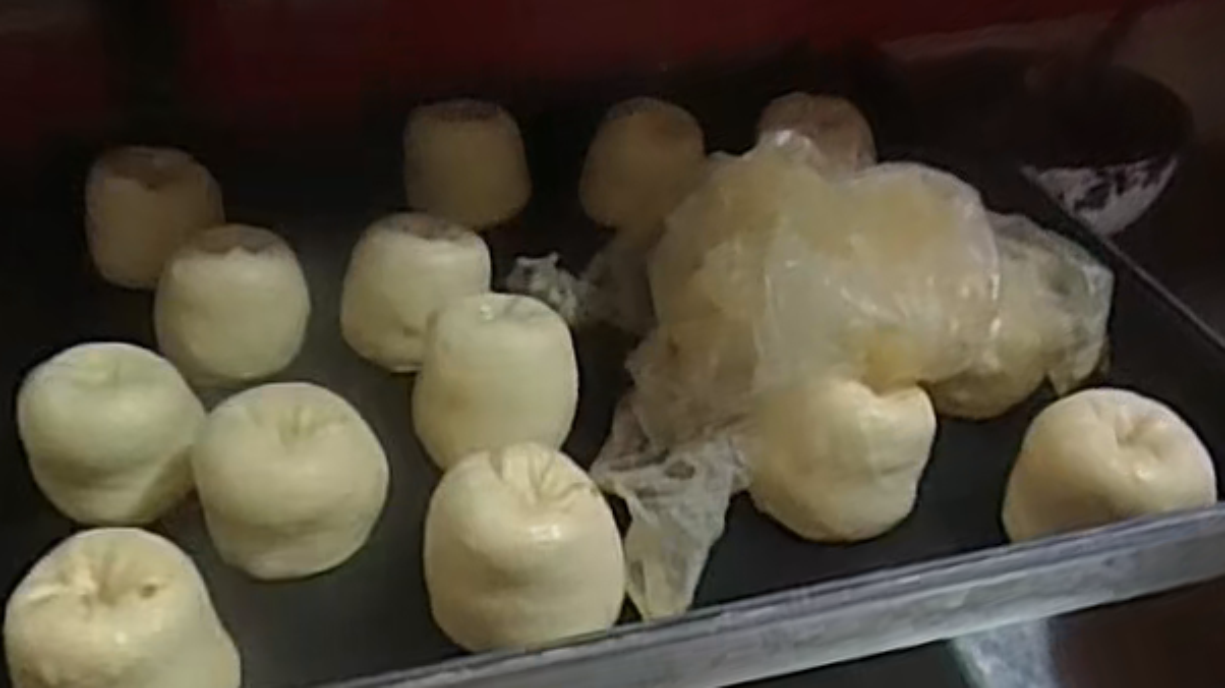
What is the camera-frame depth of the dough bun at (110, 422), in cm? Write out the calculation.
Edge pixels: (15, 416), (205, 416)
Actual size across the view: about 6.6 cm
Size in the image = 205 - 15 = 190 px
Focal length: about 1300 px
Depth = focal length * actual size / size in the image = 1300 * 6.6 / 190 = 45.2 cm
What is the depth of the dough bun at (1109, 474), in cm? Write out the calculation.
Edge pixels: (1000, 512), (1215, 472)
Actual size across the view: about 7.1 cm
Size in the image = sqrt((1215 - 1000)^2 + (512 - 472)^2) = 219 px
Depth = focal length * actual size / size in the image = 1300 * 7.1 / 219 = 42.1 cm
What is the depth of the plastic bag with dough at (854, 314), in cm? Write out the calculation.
Edge pixels: (625, 360), (1100, 360)
Actual size across the view: about 17.0 cm
Size in the image = 1100 - 625 = 475 px
Depth = focal length * actual size / size in the image = 1300 * 17.0 / 475 = 46.5 cm
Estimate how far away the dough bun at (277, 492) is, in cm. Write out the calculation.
Edge pixels: (193, 480), (389, 480)
Actual size across the view: about 6.5 cm
Size in the image = 389 - 193 = 196 px
Depth = focal length * actual size / size in the image = 1300 * 6.5 / 196 = 43.1 cm
